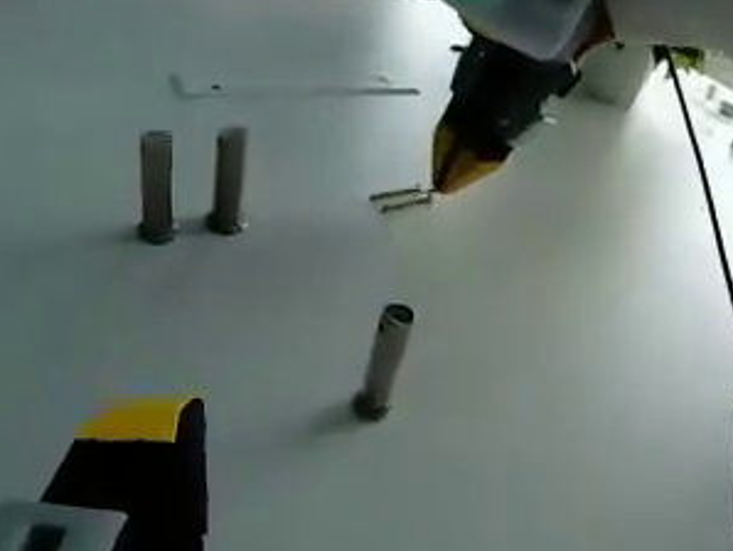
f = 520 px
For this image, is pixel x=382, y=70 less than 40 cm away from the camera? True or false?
False.
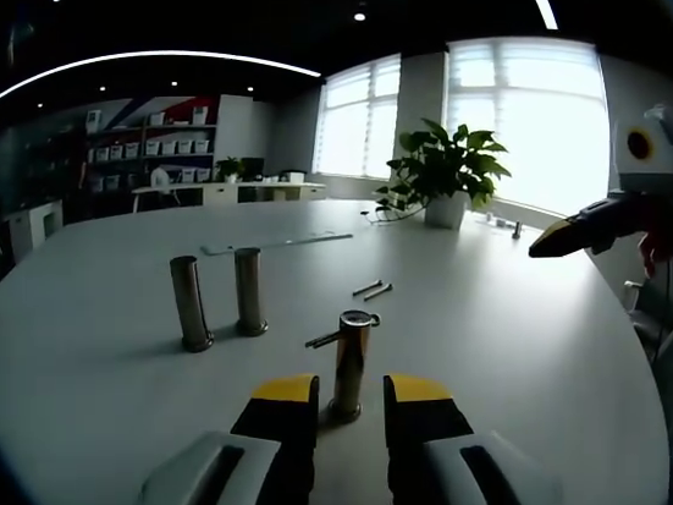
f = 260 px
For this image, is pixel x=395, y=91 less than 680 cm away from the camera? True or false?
True.
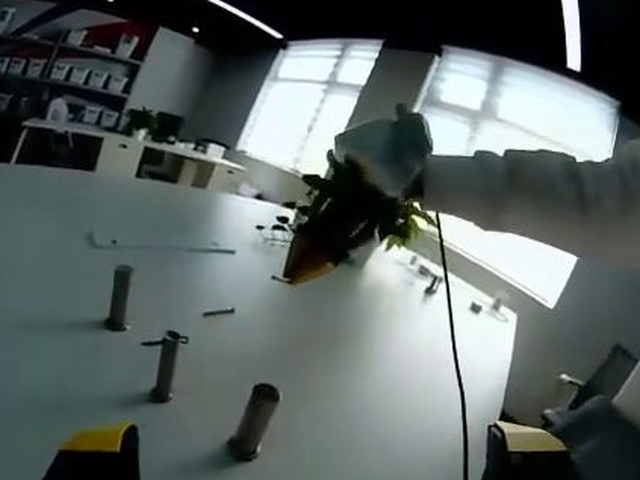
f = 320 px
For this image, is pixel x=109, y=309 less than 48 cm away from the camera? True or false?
True.
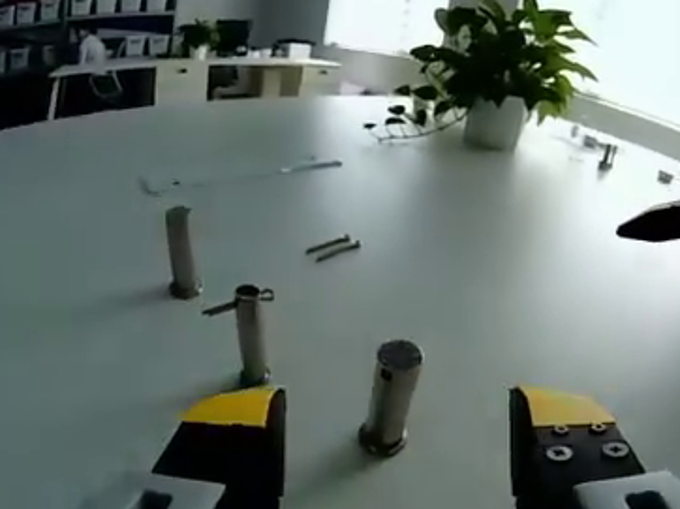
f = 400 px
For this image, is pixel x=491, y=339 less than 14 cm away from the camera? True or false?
False.
